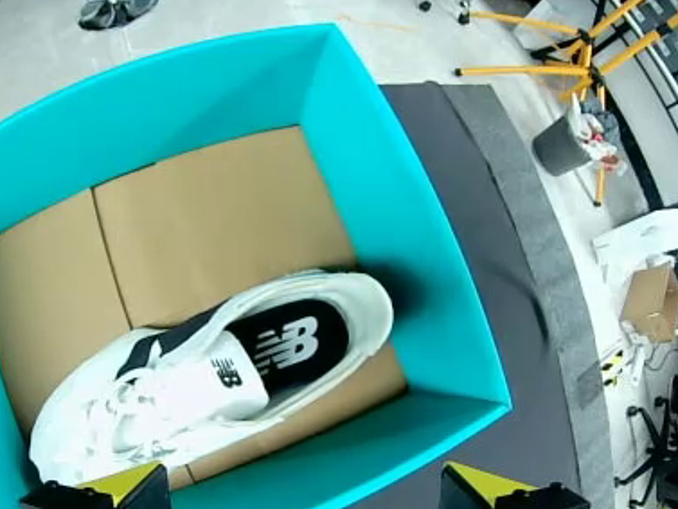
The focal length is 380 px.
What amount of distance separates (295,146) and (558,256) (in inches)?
13.99

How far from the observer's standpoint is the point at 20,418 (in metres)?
0.22

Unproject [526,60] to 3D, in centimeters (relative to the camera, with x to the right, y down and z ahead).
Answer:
(111.9, -122.1, 186.6)

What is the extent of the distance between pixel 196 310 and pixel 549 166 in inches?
68.89

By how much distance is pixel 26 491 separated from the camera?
183 millimetres

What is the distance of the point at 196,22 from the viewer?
131.5 centimetres

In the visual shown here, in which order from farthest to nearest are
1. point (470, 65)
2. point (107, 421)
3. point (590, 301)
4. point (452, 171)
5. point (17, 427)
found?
point (470, 65) > point (590, 301) > point (452, 171) > point (17, 427) > point (107, 421)

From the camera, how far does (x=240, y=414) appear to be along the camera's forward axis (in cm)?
20.2

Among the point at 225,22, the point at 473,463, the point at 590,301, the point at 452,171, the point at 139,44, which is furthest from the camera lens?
the point at 590,301

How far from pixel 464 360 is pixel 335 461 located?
11.1cm

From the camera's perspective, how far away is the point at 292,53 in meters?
0.26

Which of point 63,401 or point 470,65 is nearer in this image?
point 63,401

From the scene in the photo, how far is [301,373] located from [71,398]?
169mm

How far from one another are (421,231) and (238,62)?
17.7cm

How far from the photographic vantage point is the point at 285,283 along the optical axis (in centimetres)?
23.3

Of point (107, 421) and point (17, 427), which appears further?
point (17, 427)

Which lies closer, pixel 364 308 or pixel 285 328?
pixel 364 308

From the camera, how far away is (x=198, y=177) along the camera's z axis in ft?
1.07

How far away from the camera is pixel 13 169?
0.671 ft

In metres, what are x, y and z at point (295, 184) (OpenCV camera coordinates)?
(-0.039, -0.067, 0.351)

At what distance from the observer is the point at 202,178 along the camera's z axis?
32.6cm

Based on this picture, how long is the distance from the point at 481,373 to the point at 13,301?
39.1cm

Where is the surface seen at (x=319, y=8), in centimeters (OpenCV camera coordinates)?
(-6.2, -116.9, 150.0)
